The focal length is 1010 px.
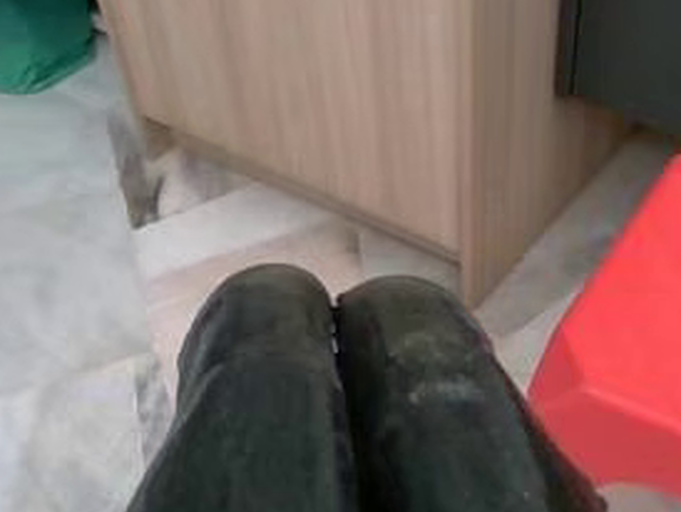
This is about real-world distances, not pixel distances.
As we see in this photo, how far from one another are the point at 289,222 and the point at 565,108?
0.410 metres

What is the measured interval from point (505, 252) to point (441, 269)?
0.100 meters

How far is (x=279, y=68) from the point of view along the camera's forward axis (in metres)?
1.195

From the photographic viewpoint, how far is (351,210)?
127.9cm

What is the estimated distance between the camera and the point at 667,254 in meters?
0.671

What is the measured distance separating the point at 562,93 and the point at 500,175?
0.126 meters

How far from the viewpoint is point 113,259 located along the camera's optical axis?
1.369m

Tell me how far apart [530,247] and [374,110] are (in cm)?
29.2

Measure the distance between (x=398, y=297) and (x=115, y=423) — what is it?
1132 millimetres

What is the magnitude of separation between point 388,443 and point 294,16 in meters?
1.095

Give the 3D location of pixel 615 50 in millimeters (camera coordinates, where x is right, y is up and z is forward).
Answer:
(293, 219, 1082)

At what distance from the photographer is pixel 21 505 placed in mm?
1098

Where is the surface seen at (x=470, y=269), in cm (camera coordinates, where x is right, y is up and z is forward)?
(15.0, -1.7, 116.8)

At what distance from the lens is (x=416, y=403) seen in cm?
7.0

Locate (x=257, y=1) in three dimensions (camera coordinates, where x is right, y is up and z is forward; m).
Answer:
(-0.098, 0.293, 1.152)

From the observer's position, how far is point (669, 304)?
2.095ft

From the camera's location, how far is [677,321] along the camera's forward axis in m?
0.628

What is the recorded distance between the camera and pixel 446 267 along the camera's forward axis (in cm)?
128.5
